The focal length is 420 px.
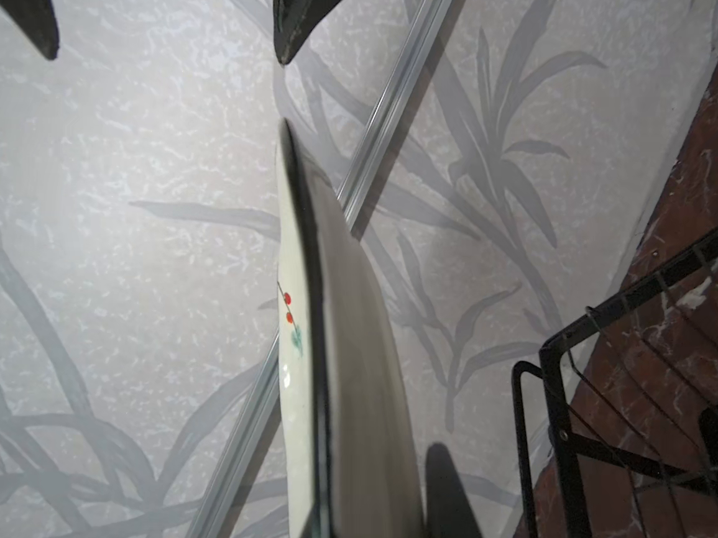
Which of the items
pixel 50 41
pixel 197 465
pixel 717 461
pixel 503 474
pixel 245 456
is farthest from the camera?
pixel 503 474

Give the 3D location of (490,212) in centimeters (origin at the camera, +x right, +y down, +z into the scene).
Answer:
(17.8, -7.2, 54.0)

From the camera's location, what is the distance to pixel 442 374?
0.57 meters

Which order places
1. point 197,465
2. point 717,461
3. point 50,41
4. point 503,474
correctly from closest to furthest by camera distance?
point 50,41
point 717,461
point 197,465
point 503,474

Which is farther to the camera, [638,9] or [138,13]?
[638,9]

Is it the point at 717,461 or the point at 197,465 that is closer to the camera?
the point at 717,461

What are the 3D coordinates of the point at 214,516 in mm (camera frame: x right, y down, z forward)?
(-159, 258, 514)

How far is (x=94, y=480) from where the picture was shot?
1.726 ft

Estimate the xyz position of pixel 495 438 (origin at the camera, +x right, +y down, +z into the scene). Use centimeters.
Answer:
(19.7, 22.5, 60.2)

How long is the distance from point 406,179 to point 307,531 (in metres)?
0.47

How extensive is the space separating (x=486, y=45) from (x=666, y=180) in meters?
0.30

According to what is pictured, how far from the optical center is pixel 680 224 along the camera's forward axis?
18.97 inches

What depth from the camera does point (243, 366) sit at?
0.53m

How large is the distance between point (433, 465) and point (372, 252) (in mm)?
440

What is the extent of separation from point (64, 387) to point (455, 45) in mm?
580

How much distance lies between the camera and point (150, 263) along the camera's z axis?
1.603ft

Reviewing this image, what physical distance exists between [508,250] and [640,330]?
18.1cm

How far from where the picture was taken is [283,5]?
0.596 feet

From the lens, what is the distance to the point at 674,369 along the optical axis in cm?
42.9

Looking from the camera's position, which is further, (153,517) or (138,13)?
(153,517)

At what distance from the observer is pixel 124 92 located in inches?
17.70

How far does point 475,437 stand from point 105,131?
57.6 cm

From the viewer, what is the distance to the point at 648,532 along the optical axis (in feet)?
1.37
